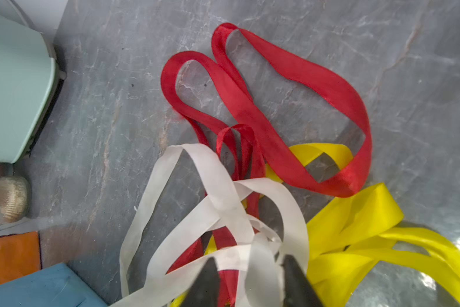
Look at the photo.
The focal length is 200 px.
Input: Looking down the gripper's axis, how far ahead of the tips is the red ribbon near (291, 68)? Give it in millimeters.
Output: roughly 101 mm
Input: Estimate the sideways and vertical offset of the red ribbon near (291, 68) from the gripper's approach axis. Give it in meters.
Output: 0.031 m right / 0.075 m up
